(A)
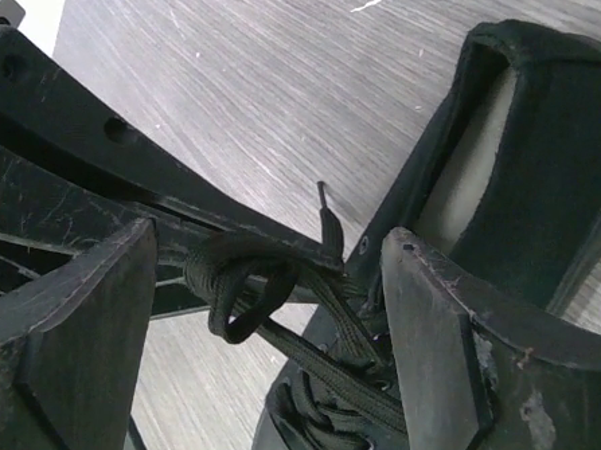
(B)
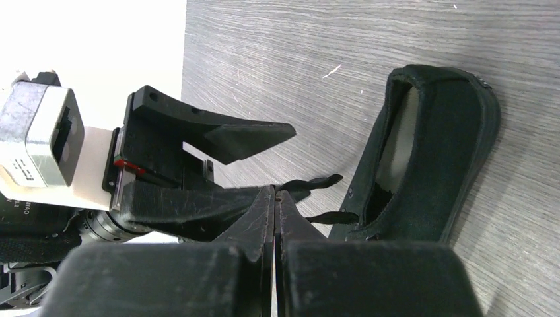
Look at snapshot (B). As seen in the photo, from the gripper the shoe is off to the right.
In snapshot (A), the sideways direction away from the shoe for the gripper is left.
